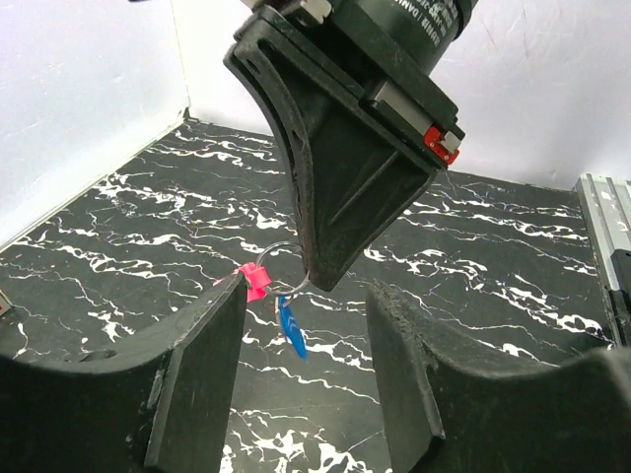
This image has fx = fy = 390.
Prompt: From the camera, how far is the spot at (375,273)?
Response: It's 46.2 cm away.

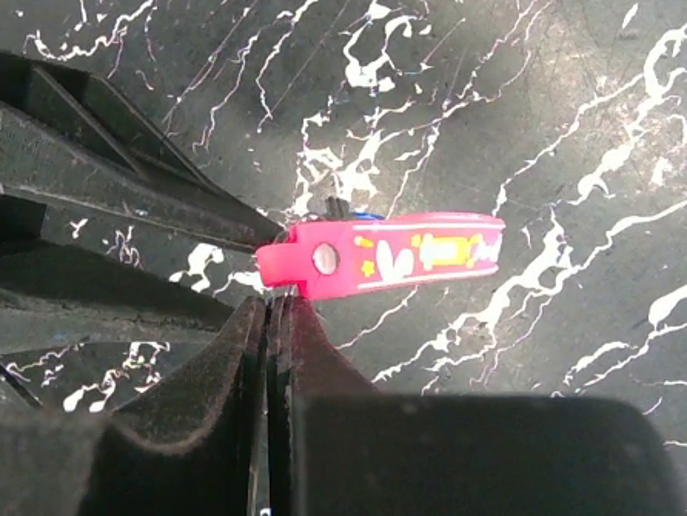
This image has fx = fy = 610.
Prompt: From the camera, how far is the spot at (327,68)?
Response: It's 29.5 cm away.

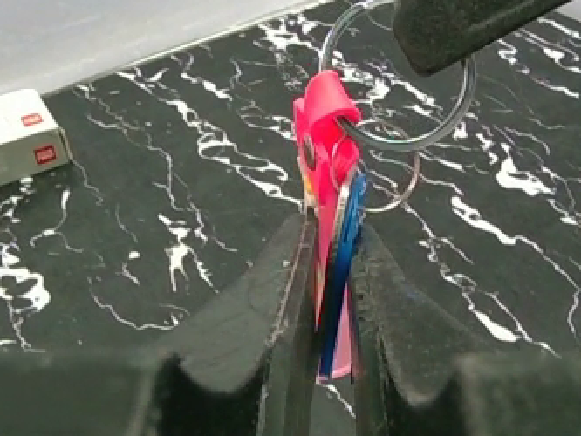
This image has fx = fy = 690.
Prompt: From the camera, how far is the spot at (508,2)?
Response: It's 11.4 cm away.

